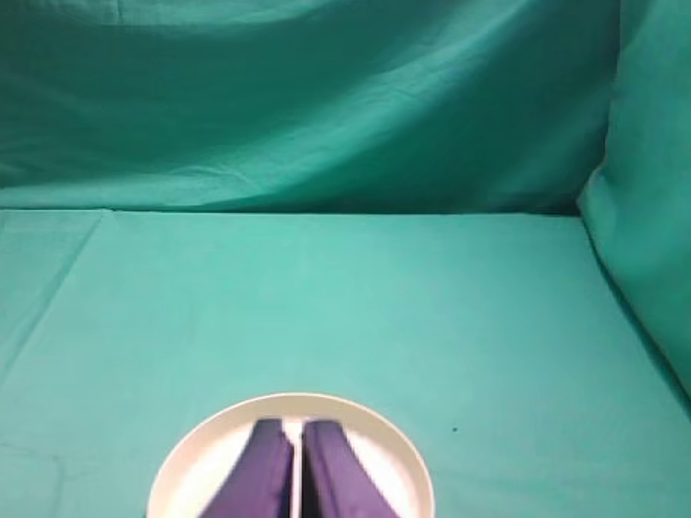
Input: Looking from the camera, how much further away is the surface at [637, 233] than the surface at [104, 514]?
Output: 16.7 cm
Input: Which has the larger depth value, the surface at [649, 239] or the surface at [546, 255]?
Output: the surface at [546, 255]
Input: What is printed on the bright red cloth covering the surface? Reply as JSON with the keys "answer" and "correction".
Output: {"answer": null, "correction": "The cloth is green, not red, and no print is visible on it."}
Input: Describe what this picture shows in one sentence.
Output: A pale round plate sits on a green cloth-covered surface with green fabric walls behind and to the right, and two dark gripper fingers reach over the plate from the bottom edge.
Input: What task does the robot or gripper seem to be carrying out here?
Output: Possibly reaching for or placing a plate
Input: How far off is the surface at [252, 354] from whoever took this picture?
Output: 63.1 cm
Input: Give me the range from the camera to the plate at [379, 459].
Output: 53.3 cm
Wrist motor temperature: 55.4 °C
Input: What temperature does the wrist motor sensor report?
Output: 55.4 °C
